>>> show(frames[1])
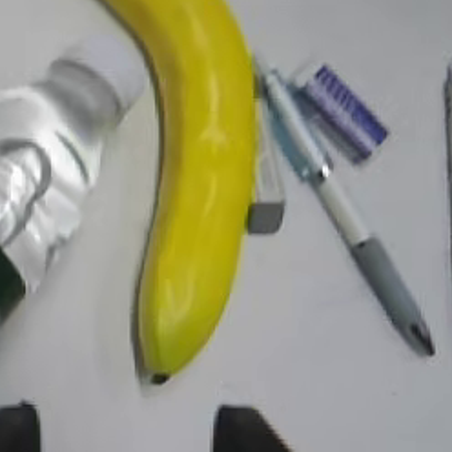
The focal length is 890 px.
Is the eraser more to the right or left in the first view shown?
Right

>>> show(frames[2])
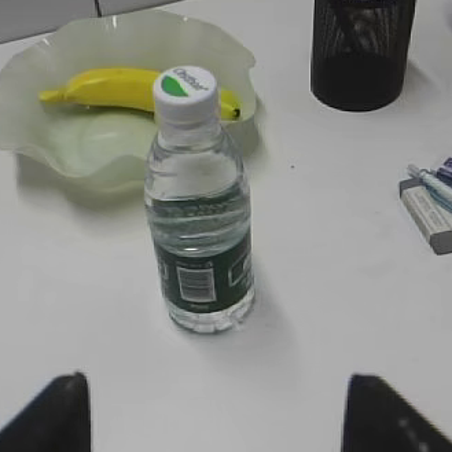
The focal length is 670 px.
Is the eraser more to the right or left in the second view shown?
Right

